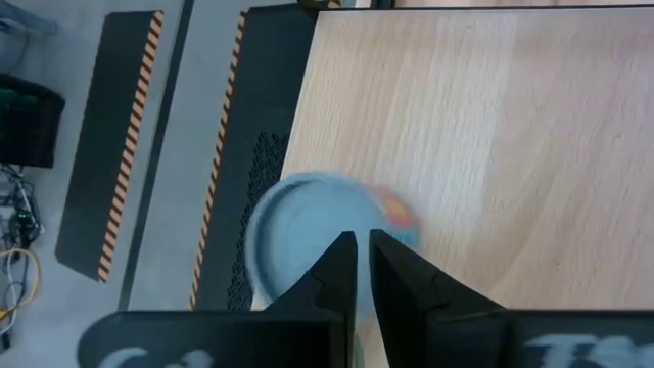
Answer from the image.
### closer one? the spot at (525, 303) / the spot at (14, 140)
Return JSON.
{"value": "spot at (525, 303)"}

### Give the depth of the spot at (26, 104) relative to the camera. [m] Return JSON.
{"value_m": 1.9}

### The spot at (75, 337) vs the spot at (458, 229), which is nearer the lens? Return JSON.
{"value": "spot at (458, 229)"}

### The spot at (5, 106) — depth in m? Return JSON.
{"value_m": 1.8}

